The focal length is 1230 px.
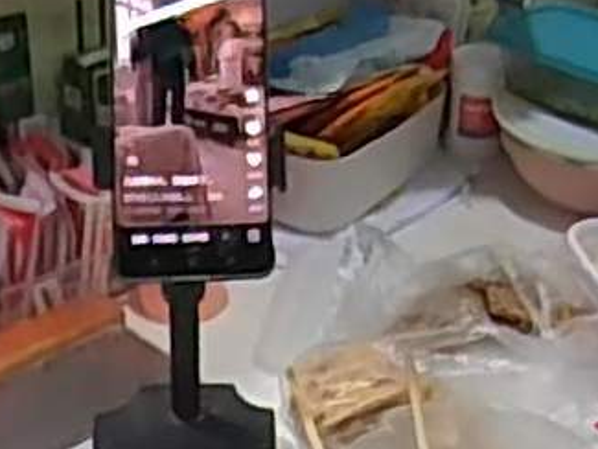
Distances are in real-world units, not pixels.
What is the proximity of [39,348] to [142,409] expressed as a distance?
0.313 feet

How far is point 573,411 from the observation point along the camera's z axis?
0.751 metres

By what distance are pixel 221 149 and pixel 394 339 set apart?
22.2 centimetres

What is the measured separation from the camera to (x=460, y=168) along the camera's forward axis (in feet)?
3.466

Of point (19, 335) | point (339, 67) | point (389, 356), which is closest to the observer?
point (389, 356)

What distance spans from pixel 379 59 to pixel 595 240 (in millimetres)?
227

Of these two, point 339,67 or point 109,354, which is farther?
point 339,67

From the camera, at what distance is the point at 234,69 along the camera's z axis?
58.2 centimetres

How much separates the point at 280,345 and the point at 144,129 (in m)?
0.277

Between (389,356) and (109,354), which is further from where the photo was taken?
(109,354)

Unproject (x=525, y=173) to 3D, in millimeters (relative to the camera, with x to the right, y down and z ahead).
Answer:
(186, -41, 1002)

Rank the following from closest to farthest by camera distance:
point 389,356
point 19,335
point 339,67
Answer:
point 389,356
point 19,335
point 339,67

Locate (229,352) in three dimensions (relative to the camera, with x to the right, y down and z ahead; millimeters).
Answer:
(-46, 86, 848)

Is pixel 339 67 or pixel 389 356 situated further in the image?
pixel 339 67

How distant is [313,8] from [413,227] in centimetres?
23.0

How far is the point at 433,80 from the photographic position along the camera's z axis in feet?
3.383

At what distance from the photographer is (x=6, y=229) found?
2.672 ft

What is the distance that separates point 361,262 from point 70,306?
196 mm

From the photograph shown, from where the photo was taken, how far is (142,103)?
579 mm

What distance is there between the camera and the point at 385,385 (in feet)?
2.418

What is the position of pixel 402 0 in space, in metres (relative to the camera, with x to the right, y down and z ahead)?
(0.094, -0.205, 1.120)

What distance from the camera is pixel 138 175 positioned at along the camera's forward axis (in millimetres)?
575

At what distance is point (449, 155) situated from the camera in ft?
3.512
